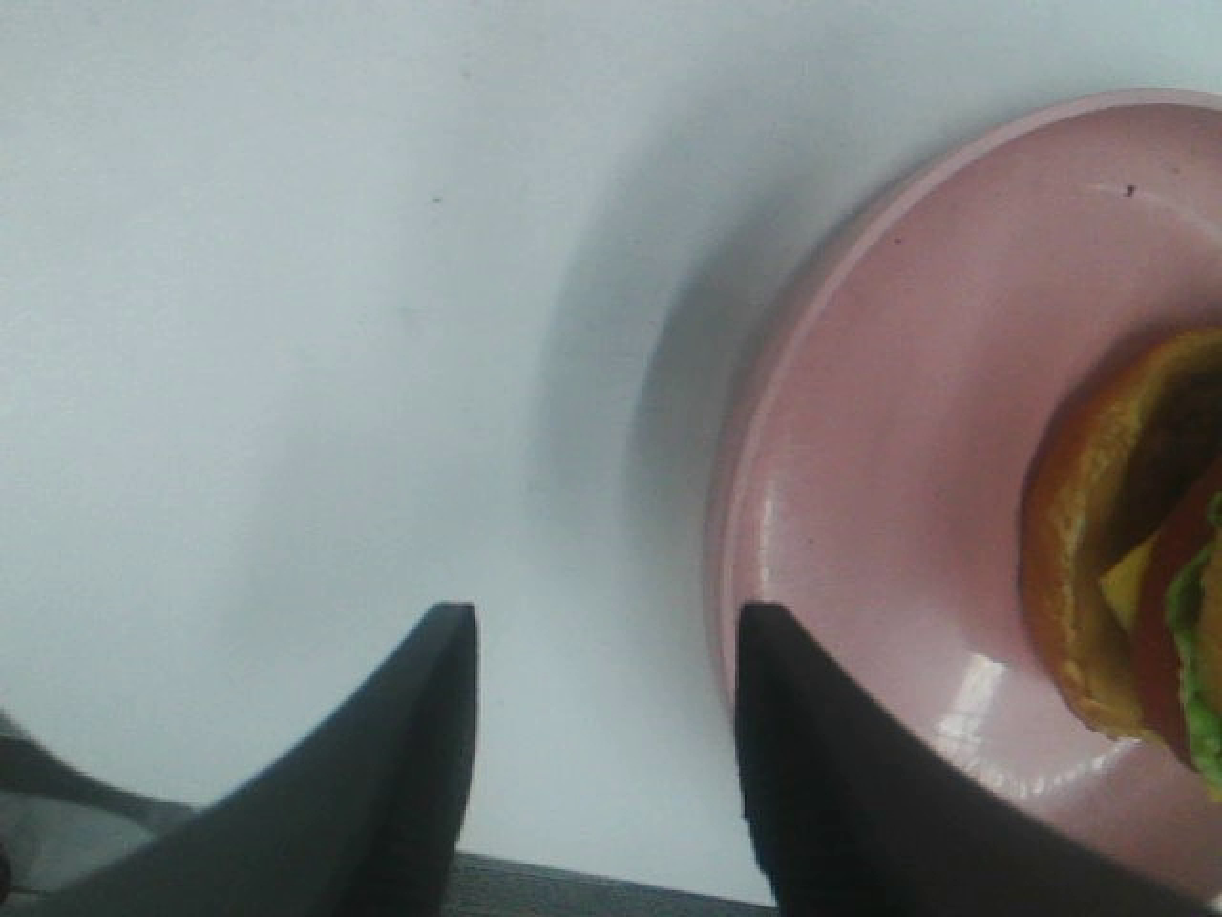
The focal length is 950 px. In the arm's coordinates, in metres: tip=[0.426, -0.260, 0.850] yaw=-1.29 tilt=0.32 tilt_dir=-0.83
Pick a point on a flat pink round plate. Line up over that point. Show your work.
Flat pink round plate: pixel (898, 537)
Where the gripper would land: (480, 471)
Error right in the image ≈ 0.101 m
Error up in the image ≈ -0.022 m
Image right, in the arm's axes = (cos(yaw), sin(yaw)) = (cos(-1.29), sin(-1.29)) = (0.277, -0.961)
Image up, in the arm's axes = (-sin(yaw), cos(yaw)) = (0.961, 0.277)
Move = error right × image right + error up × image up = 0.101 × (0.277, -0.961) + (-0.022) × (0.961, 0.277) = (0.007, -0.103) m
Target = tip + move = (0.426, -0.260) + (0.007, -0.103) = (0.433, -0.363) m
Length of the move = √(0.007² + (-0.103)²) = 0.103 m
Lined up already (within 0.02 m)? 0.103 ≥ 0.02, so no
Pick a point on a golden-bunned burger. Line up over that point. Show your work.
Golden-bunned burger: pixel (1137, 554)
Where the gripper would land: (480, 471)
Error right in the image ≈ 0.131 m
Error up in the image ≈ -0.015 m
Image right, in the arm's axes = (cos(yaw), sin(yaw)) = (cos(-1.29), sin(-1.29)) = (0.277, -0.961)
Image up, in the arm's axes = (-sin(yaw), cos(yaw)) = (0.961, 0.277)
Move = error right × image right + error up × image up = 0.131 × (0.277, -0.961) + (-0.015) × (0.961, 0.277) = (0.022, -0.130) m
Target = tip + move = (0.426, -0.260) + (0.022, -0.130) = (0.448, -0.390) m
Length of the move = √(0.022² + (-0.130)²) = 0.132 m
Lined up already (within 0.02 m)? 0.132 ≥ 0.02, so no
